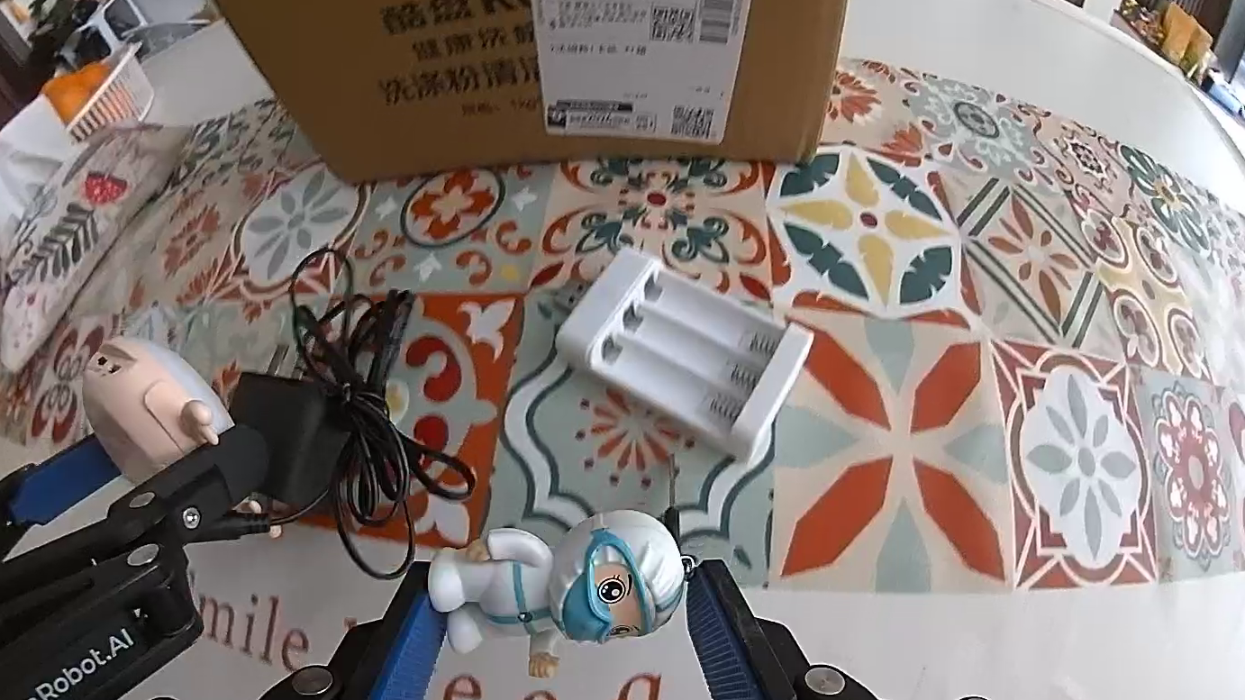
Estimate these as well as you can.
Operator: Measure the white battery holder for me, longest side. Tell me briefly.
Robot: around 7.4 cm
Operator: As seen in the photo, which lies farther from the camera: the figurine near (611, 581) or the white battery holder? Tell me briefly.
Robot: Probably the white battery holder.
